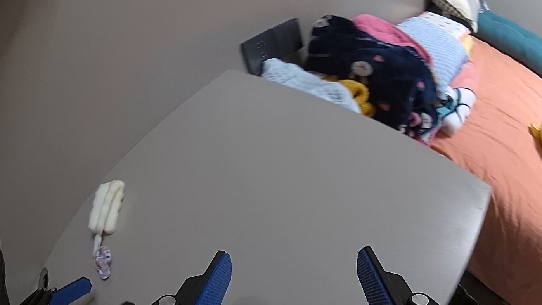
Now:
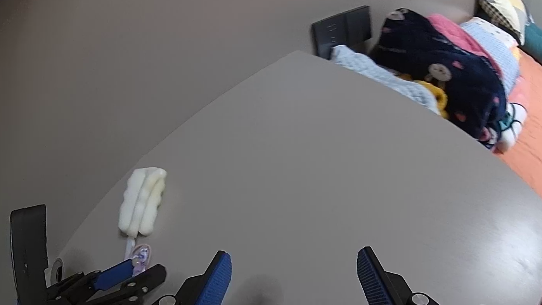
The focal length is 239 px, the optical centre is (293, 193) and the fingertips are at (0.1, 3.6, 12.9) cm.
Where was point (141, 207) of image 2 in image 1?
[105, 209]
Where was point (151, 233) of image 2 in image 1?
[114, 231]
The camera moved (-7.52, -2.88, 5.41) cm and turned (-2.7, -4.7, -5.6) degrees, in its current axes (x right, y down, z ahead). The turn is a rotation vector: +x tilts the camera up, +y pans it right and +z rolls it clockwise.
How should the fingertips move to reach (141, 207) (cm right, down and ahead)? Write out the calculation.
Same point in image 1: (105, 209)
Lens distortion: too large to triangulate
Depth by eye ≈ 22.0 cm
Right of the camera ≈ -16.5 cm
Down from the camera ≈ 1.5 cm
Offset = (right, down, depth) − fingertips = (-16.5, 1.5, 22.0) − (0.1, 3.6, 12.9) = (-16.6, -2.1, 9.1) cm
If I closed now, would that point be between the fingertips? no
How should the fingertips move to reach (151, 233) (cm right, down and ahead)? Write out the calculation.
Same point in image 1: (114, 231)
Lens distortion: noticeable, but triangulation still works here
Without the rotation = (114, 231) rotated by (2.7, 4.7, 5.6) degrees = (141, 202)
Disparity in y = 202 − 233 = -31 px
Pixels from centre = 202 − 193 = 9 px
Depth = (focal length × move down − pixels from centre × move ahead) / disparity = (239 × (-2.88) − 9 × 5.41) / (-31) = (-688.32 − 48.69) / (-31) = -737.01 / (-31) = 23.8 cm
Right of the camera ≈ -16.4 cm
Down from the camera ≈ 4.6 cm
Offset = (right, down, depth) − fingertips = (-16.4, 4.6, 23.8) − (0.1, 3.6, 12.9) = (-16.5, 1.0, 10.9) cm
If I closed now, would that point be between the fingertips? no
